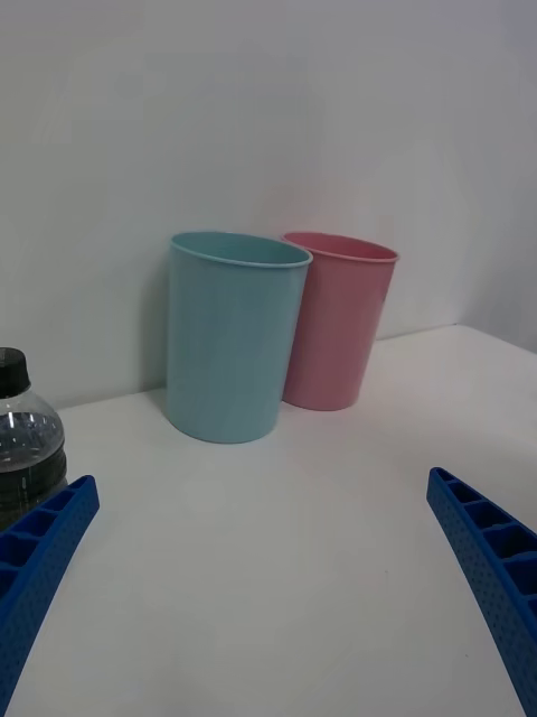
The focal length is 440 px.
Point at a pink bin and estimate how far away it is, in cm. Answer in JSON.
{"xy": [336, 320], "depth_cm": 56.6}
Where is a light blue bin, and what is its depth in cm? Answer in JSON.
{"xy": [232, 333], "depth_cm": 46.3}
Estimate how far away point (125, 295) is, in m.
0.54
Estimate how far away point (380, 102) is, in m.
0.65
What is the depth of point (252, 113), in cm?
53.9
